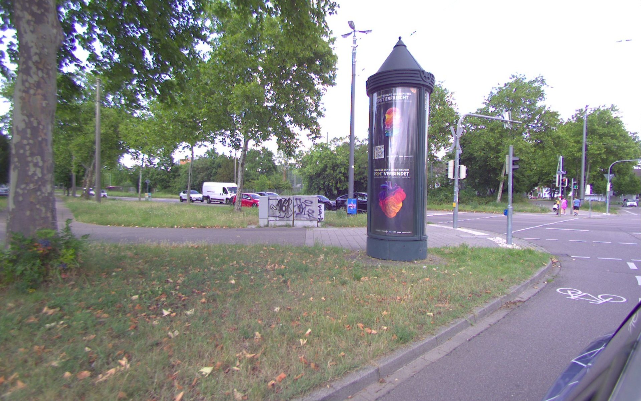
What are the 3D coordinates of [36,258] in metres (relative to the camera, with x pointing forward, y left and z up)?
(4.34, 3.66, -0.77)

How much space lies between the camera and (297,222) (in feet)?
51.0

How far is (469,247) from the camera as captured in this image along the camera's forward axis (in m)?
9.23

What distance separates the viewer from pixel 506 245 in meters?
10.1

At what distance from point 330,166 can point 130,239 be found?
1449 inches

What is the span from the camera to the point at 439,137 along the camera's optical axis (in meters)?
36.1

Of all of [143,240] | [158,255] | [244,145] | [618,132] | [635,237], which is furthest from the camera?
[618,132]

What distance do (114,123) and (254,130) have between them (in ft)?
91.5

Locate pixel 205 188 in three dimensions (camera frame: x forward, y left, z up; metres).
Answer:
(40.86, 13.65, 1.00)

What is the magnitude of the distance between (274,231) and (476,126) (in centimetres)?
3858

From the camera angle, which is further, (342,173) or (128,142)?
(342,173)

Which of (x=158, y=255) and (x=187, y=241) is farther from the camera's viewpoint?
(x=187, y=241)

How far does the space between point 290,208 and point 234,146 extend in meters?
12.0

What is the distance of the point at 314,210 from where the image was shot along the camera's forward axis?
1563cm

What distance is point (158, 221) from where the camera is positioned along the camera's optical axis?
1579cm

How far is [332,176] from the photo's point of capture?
46.4 m

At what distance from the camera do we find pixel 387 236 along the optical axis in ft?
25.9

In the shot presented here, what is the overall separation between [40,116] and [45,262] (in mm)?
1977

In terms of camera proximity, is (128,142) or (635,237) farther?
(128,142)

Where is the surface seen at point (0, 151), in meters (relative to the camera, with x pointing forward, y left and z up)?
(36.36, 34.66, 4.77)

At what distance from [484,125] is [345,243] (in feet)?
121

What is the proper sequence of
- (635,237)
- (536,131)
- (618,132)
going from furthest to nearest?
1. (618,132)
2. (536,131)
3. (635,237)

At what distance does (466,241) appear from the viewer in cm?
1131
